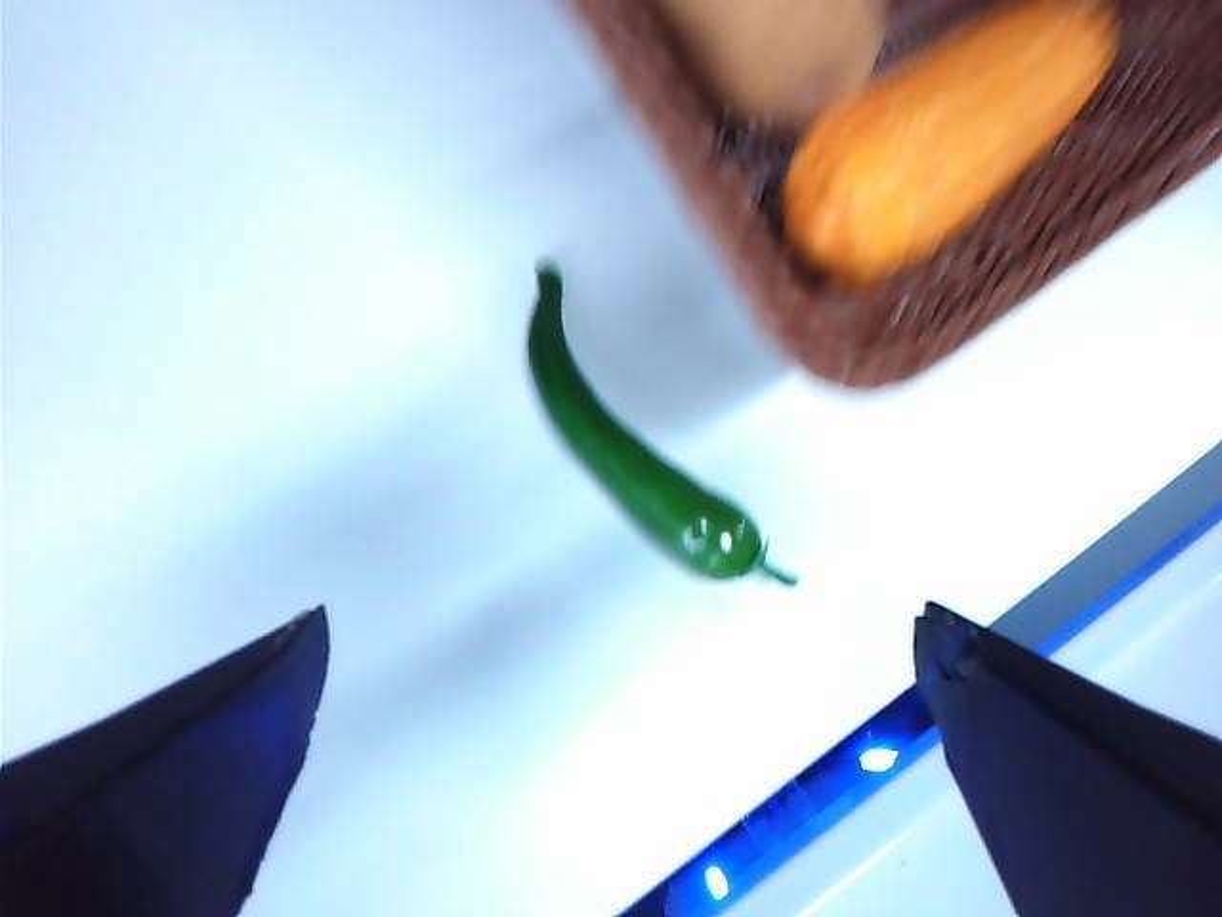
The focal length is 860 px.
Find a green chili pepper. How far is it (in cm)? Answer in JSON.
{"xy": [629, 451], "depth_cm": 33.3}
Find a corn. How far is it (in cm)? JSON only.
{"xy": [948, 136], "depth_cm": 26.6}
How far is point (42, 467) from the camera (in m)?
0.345
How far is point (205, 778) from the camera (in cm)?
8.9
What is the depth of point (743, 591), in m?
0.358
